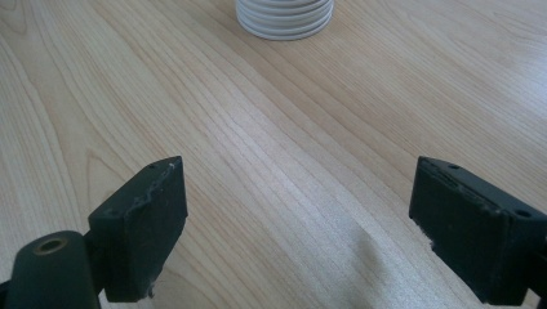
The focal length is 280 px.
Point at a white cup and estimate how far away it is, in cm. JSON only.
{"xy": [278, 19], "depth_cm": 18.3}
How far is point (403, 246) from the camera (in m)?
0.126
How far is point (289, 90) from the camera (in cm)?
17.5
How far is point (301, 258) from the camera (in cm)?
12.5
